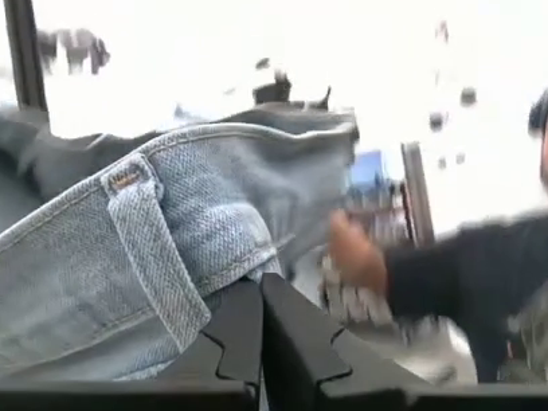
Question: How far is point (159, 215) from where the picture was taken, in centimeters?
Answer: 10.7

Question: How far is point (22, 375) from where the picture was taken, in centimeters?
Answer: 13.2

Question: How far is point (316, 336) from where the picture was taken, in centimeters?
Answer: 7.2

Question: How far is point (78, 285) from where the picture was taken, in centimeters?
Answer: 12.1

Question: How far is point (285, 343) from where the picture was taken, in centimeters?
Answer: 7.7

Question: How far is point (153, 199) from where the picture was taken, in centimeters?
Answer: 10.7

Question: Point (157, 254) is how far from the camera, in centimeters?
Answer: 10.9

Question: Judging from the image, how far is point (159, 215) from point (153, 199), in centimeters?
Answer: 0.4

